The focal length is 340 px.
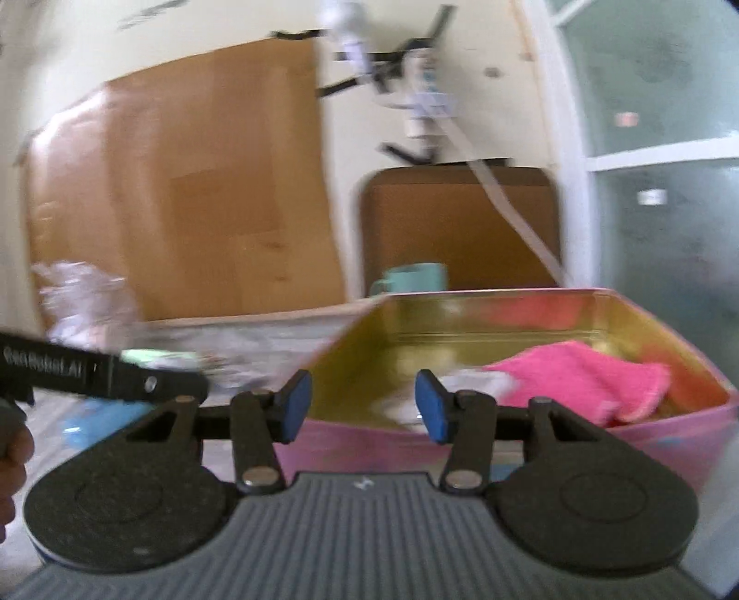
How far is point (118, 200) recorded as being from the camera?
510 mm

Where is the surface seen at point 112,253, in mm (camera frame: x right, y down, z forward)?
(-503, -72, 536)

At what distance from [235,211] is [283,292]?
0.520ft

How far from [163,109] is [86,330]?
425 mm

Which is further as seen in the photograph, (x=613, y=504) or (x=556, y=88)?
(x=556, y=88)

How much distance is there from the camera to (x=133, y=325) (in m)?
0.504

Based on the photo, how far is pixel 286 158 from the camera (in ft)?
1.674

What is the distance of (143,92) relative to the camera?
45.4 centimetres

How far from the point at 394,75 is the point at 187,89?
0.362m

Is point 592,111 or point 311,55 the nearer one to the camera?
point 592,111

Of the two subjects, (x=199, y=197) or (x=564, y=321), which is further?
(x=199, y=197)

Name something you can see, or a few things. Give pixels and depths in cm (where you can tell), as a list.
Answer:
- pink cloth [587, 374]: 26.4 cm
- pink tin [369, 447]

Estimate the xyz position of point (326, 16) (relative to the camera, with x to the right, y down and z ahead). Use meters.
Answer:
(-0.058, -0.423, 0.397)

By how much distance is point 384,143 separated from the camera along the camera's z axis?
515 mm

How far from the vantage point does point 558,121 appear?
477mm

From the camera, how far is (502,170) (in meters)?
0.514

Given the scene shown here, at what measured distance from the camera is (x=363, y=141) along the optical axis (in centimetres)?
51.4

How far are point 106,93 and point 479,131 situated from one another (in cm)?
73.4
